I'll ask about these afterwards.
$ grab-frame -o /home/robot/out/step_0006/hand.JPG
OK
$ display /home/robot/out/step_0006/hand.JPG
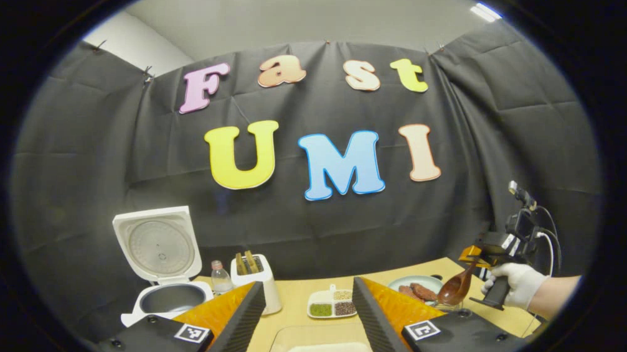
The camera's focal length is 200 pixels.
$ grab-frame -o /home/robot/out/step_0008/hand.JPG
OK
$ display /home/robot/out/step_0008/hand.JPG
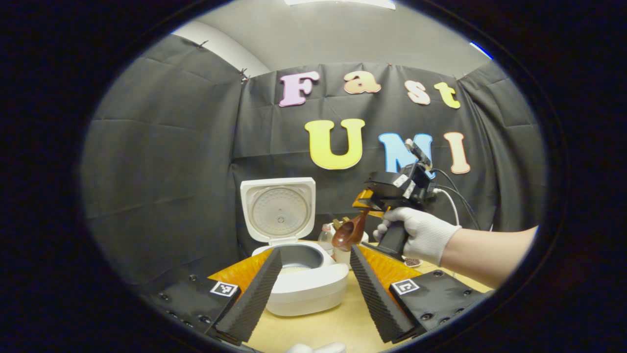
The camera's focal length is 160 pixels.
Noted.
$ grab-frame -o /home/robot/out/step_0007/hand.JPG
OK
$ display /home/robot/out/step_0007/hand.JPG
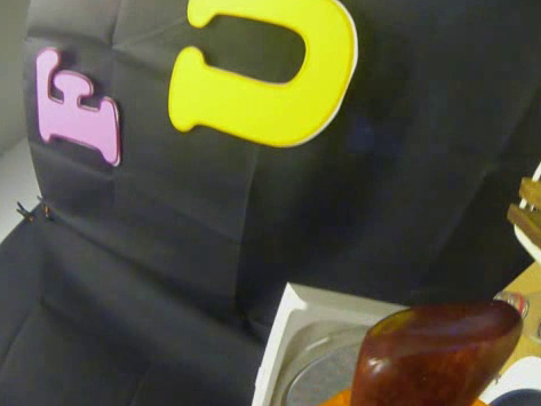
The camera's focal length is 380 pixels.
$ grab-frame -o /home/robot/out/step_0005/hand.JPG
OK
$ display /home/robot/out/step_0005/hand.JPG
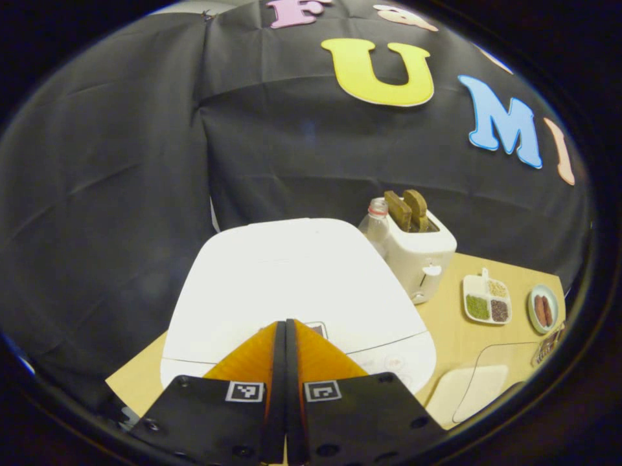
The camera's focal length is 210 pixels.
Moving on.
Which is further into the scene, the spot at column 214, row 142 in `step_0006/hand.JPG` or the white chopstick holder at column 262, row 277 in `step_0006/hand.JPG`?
spot at column 214, row 142 in `step_0006/hand.JPG`
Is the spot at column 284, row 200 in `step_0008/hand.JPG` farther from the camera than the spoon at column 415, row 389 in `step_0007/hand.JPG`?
Yes.
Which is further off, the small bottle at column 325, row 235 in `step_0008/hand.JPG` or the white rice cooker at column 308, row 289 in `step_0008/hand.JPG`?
small bottle
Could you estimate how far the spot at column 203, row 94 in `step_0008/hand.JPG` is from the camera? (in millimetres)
658
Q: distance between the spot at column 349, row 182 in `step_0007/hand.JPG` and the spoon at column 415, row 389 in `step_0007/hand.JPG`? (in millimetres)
544
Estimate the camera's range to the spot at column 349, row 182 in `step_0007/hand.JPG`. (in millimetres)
589
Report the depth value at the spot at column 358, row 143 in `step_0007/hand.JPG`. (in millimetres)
543
